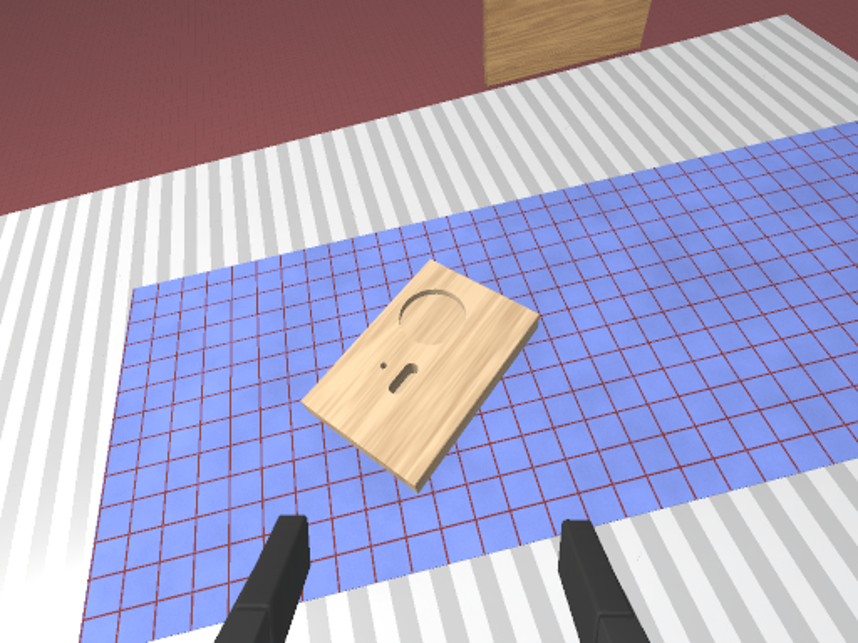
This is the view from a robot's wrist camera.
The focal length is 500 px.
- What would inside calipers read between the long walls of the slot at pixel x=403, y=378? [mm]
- 8 millimeters
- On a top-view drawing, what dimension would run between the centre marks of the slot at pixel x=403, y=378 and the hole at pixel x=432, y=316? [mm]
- 44 millimeters
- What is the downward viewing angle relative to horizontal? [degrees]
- 56 degrees
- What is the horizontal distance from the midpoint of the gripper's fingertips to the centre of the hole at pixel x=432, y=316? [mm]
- 142 millimeters
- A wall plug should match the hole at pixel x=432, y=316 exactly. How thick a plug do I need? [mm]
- 41 millimeters
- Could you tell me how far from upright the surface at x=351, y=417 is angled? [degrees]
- 90 degrees
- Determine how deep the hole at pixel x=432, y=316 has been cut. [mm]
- 5 millimeters
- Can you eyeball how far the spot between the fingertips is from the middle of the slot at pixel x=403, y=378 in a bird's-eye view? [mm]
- 103 millimeters
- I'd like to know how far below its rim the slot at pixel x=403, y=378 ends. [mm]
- 12 millimeters
